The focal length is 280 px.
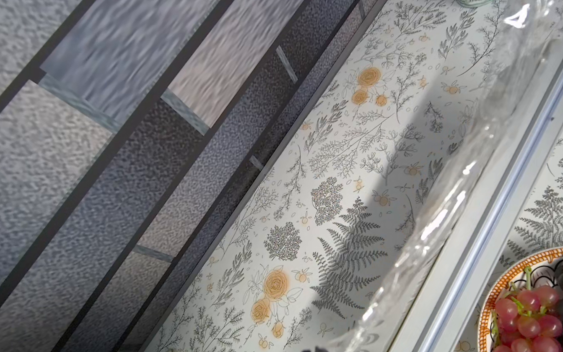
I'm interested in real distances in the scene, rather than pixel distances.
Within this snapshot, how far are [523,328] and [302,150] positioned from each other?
0.361 m

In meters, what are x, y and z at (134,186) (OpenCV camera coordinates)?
(-0.186, 0.015, 0.385)

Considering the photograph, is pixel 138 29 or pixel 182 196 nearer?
pixel 138 29

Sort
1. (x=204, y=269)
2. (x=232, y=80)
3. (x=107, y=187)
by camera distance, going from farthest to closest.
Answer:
(x=204, y=269) > (x=232, y=80) > (x=107, y=187)

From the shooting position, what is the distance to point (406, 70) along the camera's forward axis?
46.6 cm

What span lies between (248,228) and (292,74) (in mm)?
262

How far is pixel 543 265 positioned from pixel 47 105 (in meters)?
0.512

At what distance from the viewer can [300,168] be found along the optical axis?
474 millimetres

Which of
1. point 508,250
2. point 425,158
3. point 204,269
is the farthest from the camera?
point 204,269

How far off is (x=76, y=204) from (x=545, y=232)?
535mm

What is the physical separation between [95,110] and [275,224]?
10.28 inches

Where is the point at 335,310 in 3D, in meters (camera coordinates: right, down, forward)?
(0.071, 0.166, 0.354)

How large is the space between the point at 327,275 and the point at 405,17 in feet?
1.474

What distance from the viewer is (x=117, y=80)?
1.090ft

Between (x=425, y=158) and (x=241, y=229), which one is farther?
(x=241, y=229)

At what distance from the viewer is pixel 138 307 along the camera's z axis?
455 millimetres

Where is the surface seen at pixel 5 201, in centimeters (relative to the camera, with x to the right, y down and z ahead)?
(-26.3, 2.5, 30.0)

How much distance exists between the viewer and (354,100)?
48.7 centimetres

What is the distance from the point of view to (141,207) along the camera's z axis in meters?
0.400

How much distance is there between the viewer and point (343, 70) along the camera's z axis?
526 millimetres

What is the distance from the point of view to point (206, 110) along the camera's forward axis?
0.420m

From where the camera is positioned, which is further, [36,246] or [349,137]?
[349,137]

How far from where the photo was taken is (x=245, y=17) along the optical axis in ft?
1.356
